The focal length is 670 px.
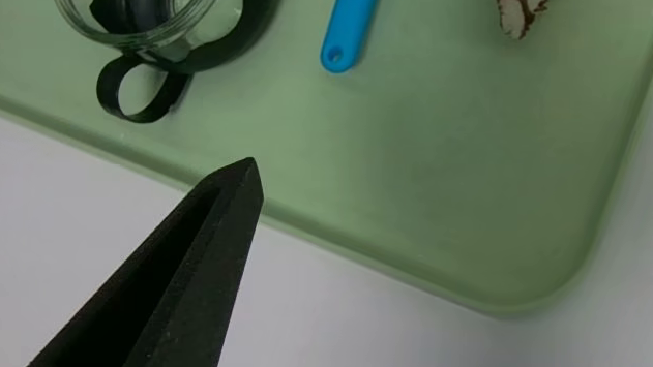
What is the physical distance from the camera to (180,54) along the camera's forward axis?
27.2cm

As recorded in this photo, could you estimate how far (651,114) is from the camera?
0.23 metres

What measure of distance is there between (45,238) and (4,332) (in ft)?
0.15

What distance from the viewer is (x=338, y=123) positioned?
0.28 metres

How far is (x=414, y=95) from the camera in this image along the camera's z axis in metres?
0.27

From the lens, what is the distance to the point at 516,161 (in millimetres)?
247

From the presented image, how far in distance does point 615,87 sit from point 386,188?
0.10 metres

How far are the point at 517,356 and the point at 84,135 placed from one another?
0.22 metres

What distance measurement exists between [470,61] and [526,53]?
22 mm

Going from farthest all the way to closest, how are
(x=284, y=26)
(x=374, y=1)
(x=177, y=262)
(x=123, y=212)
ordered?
(x=123, y=212)
(x=284, y=26)
(x=374, y=1)
(x=177, y=262)

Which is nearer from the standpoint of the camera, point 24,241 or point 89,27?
point 89,27

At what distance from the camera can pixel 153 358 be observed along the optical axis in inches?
3.32

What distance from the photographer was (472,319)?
247mm

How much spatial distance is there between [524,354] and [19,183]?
0.24 metres

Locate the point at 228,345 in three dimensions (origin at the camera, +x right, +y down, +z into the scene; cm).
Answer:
(-3.9, 6.7, 28.7)

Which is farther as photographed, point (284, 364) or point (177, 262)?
point (284, 364)

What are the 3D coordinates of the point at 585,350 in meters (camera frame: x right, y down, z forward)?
(0.093, 0.061, 0.228)

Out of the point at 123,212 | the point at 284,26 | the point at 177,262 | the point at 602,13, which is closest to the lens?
the point at 177,262

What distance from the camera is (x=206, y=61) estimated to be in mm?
284

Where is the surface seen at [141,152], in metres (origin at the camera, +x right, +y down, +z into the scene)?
(-0.079, -0.013, 0.317)

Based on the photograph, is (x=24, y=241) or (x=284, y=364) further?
(x=24, y=241)

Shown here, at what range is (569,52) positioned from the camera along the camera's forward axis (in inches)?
9.60
